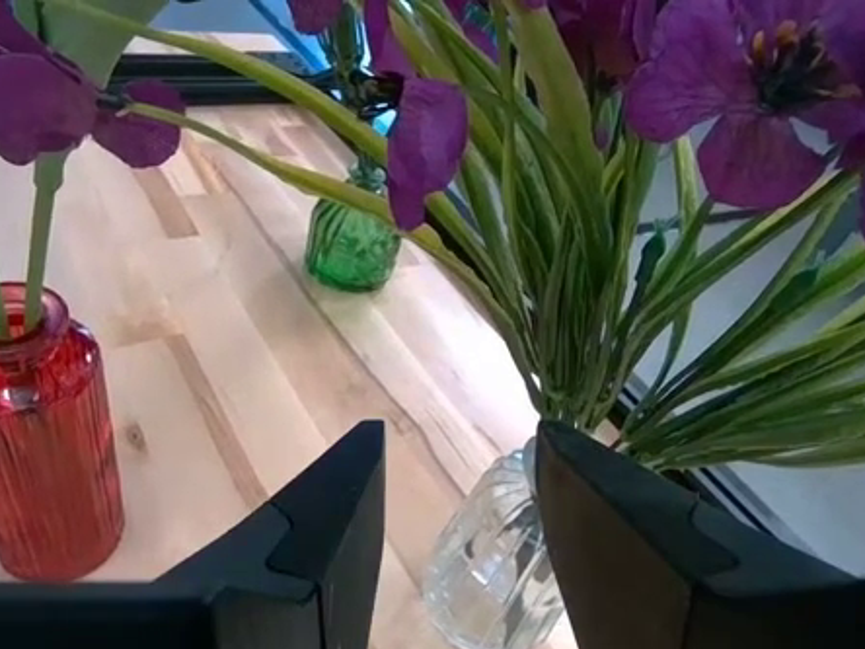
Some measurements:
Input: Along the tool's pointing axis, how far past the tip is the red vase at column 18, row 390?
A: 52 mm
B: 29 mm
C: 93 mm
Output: C
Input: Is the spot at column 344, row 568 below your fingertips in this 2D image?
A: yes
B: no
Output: A
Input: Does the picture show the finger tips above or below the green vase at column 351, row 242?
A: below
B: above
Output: A
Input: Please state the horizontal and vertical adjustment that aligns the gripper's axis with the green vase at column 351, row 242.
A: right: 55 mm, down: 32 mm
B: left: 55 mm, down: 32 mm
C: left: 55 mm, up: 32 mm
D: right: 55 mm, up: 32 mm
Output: B
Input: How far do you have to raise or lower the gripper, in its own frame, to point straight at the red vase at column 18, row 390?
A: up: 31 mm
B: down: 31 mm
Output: B
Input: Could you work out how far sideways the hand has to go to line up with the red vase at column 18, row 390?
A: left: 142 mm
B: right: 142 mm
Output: A
